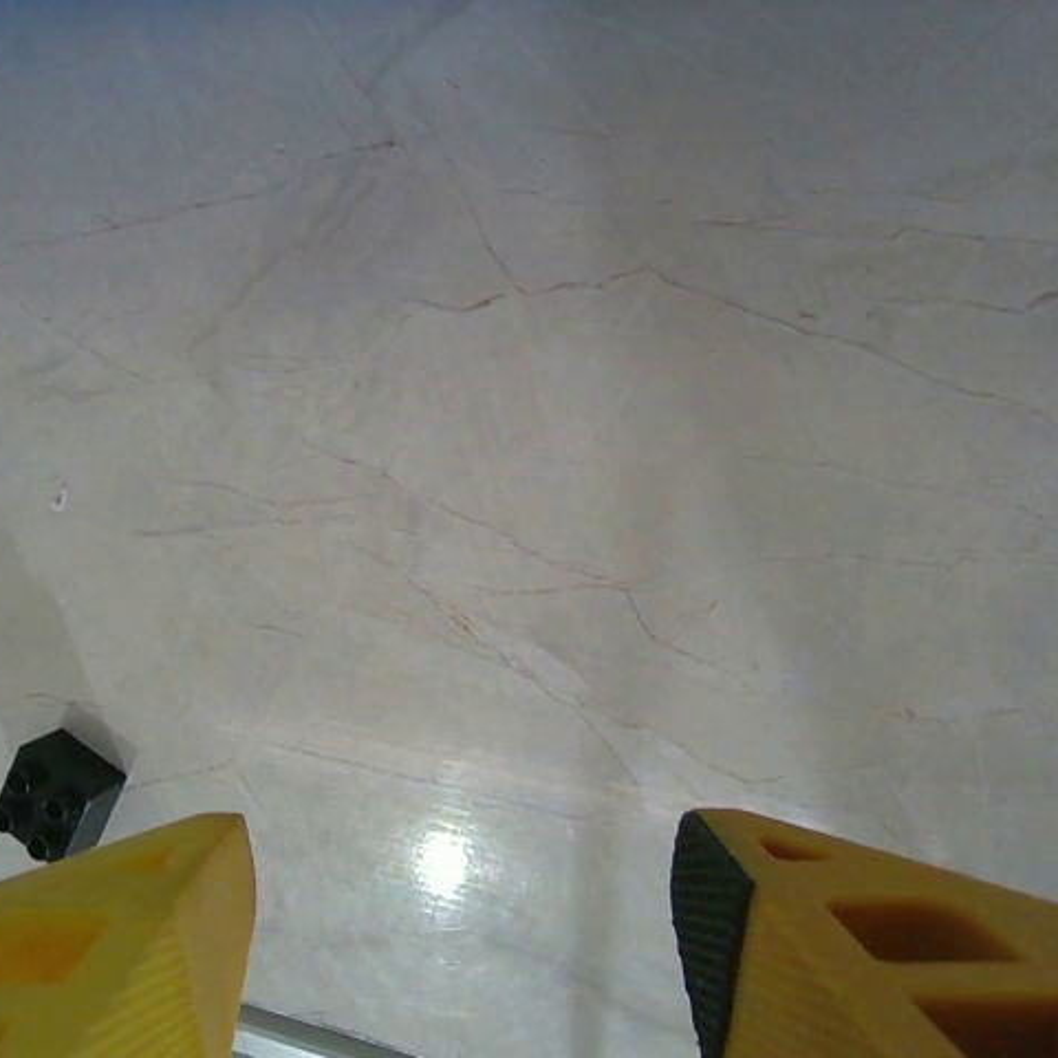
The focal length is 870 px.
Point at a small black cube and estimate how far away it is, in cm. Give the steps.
Pixel: (60, 787)
Opposite edges: (9, 774), (103, 821)
Size in pixels = √((103 − 9)² + (821 − 774)²) = 105 px
True size ≈ 3.5 cm
Distance from the camera = focal length × true size / size in pixels = 870 × 3.5 / 105 = 29.0 cm
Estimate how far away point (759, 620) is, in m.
0.231
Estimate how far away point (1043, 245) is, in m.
0.203
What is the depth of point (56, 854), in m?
0.285
